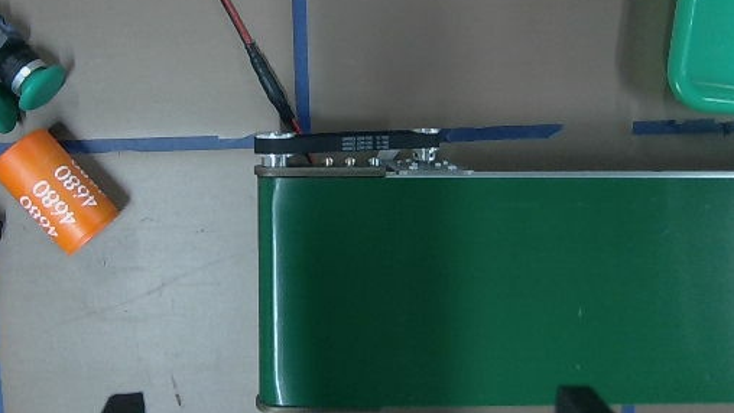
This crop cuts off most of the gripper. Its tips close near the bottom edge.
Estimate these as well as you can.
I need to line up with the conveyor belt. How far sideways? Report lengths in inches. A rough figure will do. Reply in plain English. Roughly 5 inches to the right for the conveyor belt.
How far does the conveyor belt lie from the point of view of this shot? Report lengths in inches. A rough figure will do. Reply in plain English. Roughly 17 inches.
